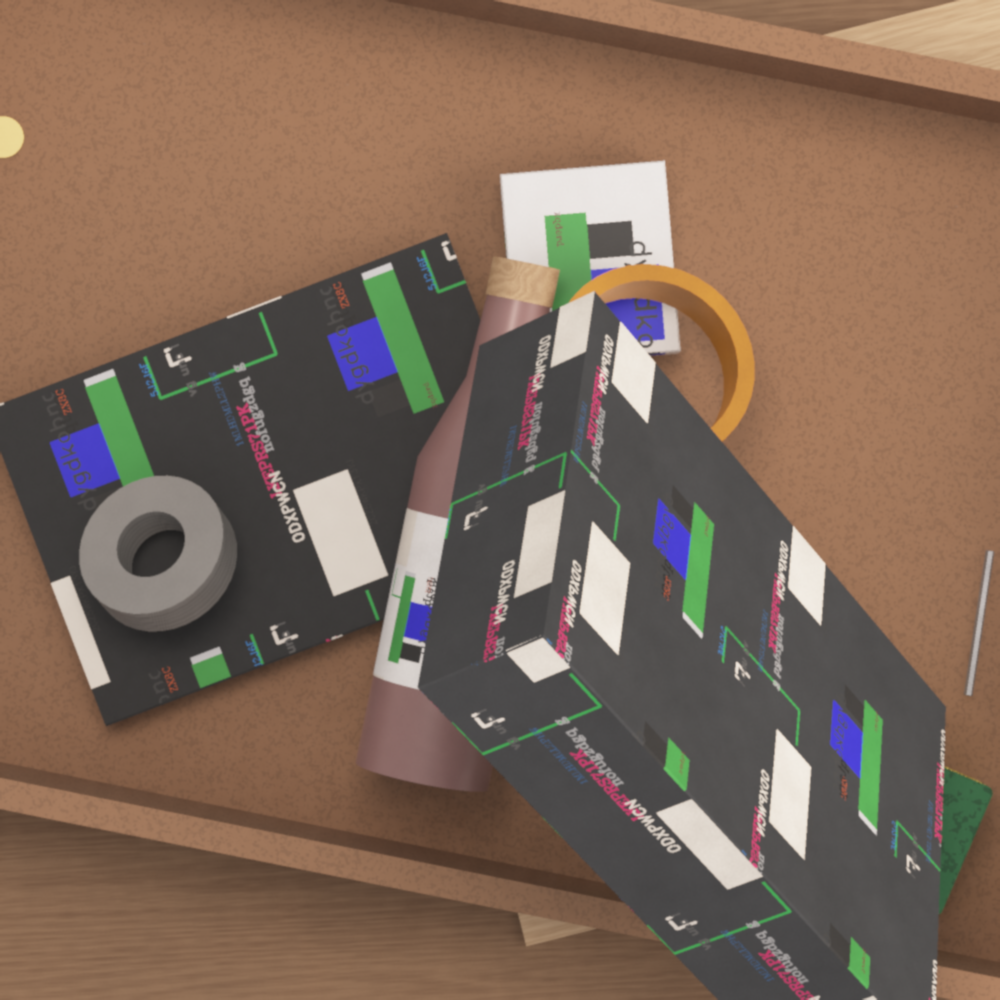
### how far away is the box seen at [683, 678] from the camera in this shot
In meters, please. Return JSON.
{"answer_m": 1.39}

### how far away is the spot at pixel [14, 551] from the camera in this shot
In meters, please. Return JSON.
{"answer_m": 1.65}

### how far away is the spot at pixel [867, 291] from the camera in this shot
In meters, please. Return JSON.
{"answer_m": 1.65}

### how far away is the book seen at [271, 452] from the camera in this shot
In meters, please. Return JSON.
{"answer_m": 1.64}

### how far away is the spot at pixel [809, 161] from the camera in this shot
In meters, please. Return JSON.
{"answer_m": 1.65}

